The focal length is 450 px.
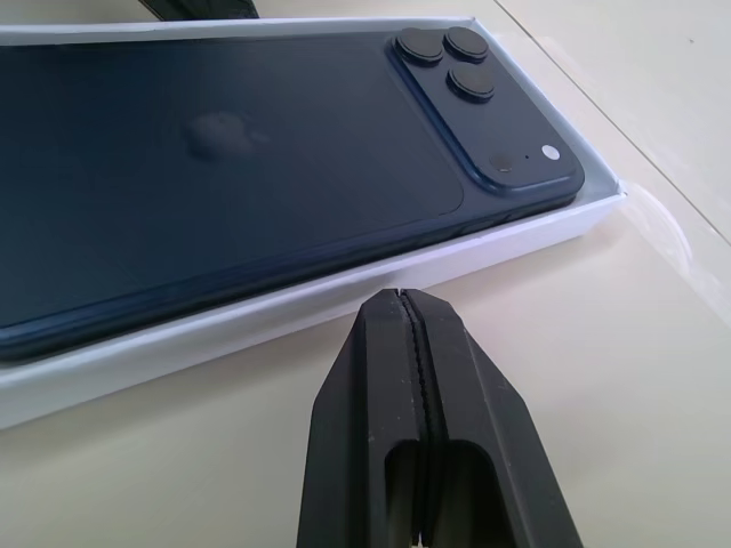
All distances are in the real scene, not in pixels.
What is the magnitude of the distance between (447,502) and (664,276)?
0.439 feet

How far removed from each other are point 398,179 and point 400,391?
0.065 metres

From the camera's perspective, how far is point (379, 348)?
70 millimetres

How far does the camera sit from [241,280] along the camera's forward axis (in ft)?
0.291

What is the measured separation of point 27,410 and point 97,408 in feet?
0.039

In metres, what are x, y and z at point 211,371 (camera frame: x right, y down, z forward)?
(-0.033, 0.022, 0.100)

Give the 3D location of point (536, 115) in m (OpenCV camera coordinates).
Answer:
(0.057, -0.051, 0.145)

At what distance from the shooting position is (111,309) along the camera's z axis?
0.263 ft

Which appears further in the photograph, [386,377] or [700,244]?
[700,244]

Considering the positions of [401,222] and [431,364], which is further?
[401,222]

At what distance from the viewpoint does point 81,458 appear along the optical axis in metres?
0.091

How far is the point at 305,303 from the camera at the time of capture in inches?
3.83

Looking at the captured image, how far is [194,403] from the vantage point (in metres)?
0.098

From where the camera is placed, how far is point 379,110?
0.130m

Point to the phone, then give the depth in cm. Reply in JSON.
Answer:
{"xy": [230, 160], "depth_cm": 10.4}

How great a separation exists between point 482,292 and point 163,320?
0.086m

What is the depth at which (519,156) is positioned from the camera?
0.130 meters

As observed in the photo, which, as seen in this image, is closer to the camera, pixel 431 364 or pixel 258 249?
pixel 431 364
